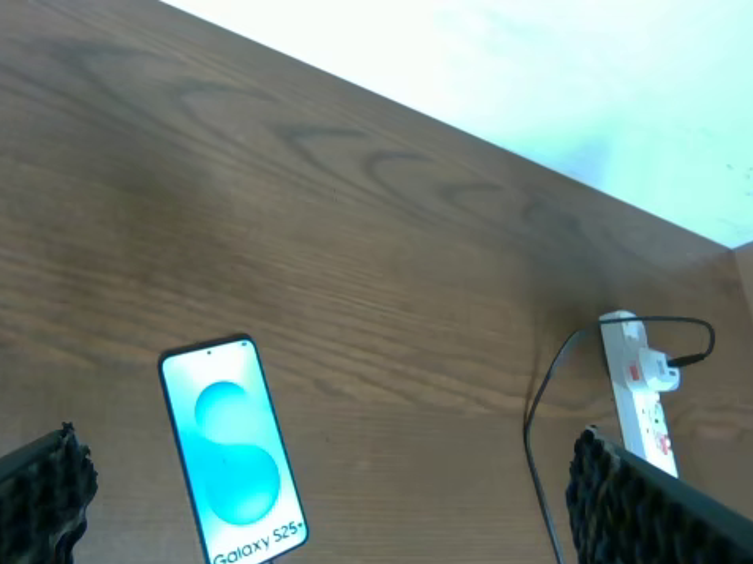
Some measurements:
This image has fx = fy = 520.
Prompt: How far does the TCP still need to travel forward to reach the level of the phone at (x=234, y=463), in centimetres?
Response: roughly 20.2 cm

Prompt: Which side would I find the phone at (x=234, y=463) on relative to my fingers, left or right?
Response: left

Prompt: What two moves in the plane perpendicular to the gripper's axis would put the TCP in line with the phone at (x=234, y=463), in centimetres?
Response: 7.2 cm to the left, 20.4 cm down

